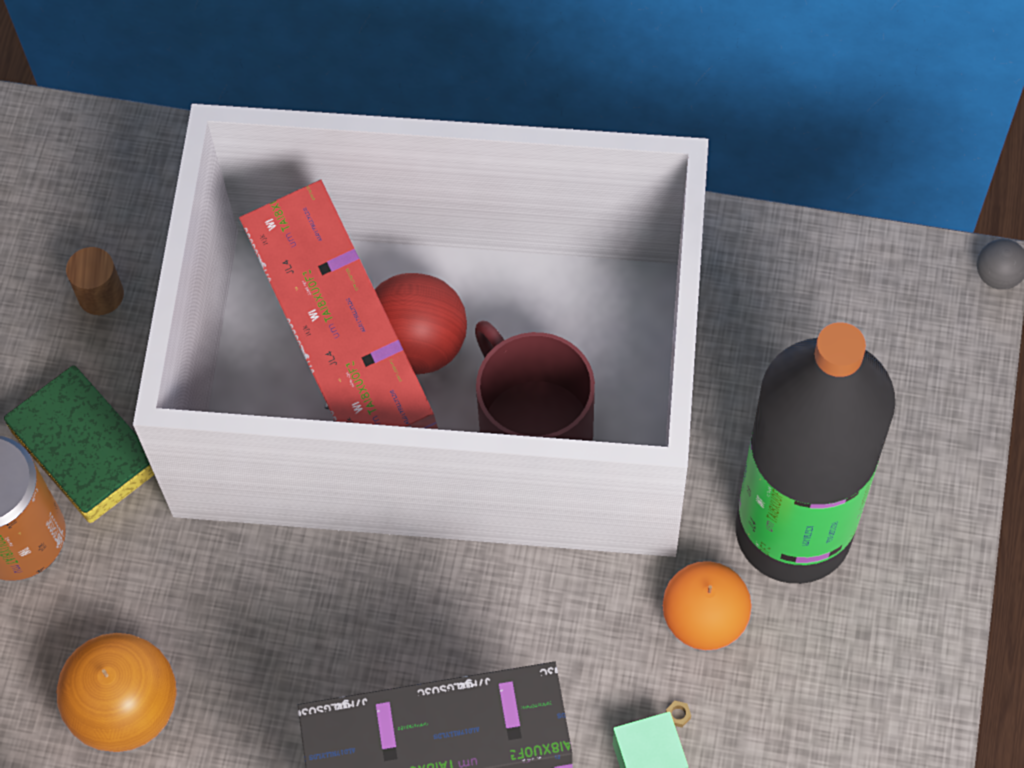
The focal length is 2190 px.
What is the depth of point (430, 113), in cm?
233.8
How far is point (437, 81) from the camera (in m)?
2.278
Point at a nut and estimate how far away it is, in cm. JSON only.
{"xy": [684, 709], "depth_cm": 157.3}
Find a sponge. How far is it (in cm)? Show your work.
Pixel: (81, 443)
Edges: (37, 391), (127, 495)
Apparent size = √((127 − 37)² + (495 − 391)²) = 138 px
Real size ≈ 10.9 cm
Distance = focal length × real size / apparent size = 2190 × 10.9 / 138 = 173.0 cm
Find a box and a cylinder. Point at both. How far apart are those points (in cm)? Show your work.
Box: at (336, 312), depth ≈ 156.1 cm
Cylinder: at (95, 281), depth ≈ 169.0 cm
Offset in the image plane ≈ 19.9 cm
Depth offset = 169.0 − 156.1 = 12.9 cm
Straight-line distance = √(offset in the image plane² + depth offset²) = √(19.9² + 12.9²) = 23.7 cm
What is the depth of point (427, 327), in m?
1.632
